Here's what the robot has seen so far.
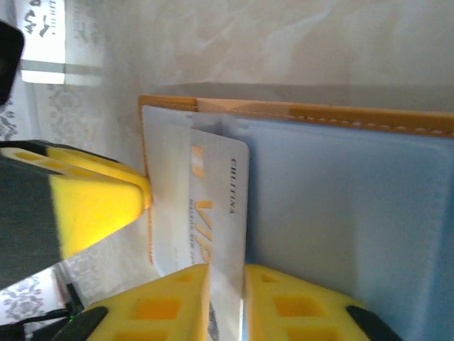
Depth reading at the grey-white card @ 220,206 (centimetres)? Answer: approx. 9.8 centimetres
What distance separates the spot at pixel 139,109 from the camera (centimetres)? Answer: approx. 16.6 centimetres
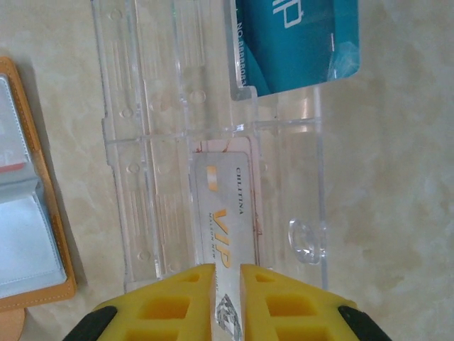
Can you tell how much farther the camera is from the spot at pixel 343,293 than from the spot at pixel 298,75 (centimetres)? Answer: approx. 11.5 centimetres
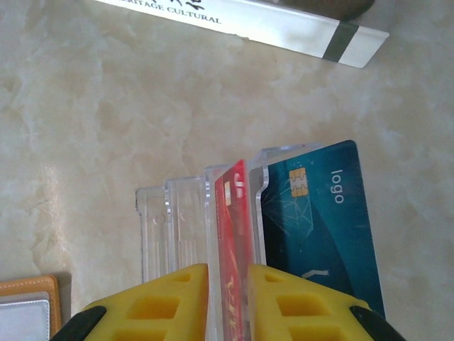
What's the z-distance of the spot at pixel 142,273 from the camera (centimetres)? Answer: approx. 19.3 centimetres
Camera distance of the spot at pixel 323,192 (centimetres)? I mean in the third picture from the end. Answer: approx. 6.9 centimetres
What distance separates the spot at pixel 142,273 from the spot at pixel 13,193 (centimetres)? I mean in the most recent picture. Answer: approx. 11.7 centimetres
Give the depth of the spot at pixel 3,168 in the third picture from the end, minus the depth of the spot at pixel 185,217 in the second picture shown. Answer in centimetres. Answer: -9.1 centimetres
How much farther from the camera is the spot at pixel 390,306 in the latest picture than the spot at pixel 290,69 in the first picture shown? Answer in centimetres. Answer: 10.0 centimetres
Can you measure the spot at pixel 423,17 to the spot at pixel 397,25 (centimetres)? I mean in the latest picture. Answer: approx. 2.2 centimetres
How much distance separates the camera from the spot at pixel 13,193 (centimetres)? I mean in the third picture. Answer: approx. 20.8 centimetres
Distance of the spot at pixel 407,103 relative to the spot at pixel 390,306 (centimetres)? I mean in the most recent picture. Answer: approx. 14.6 centimetres
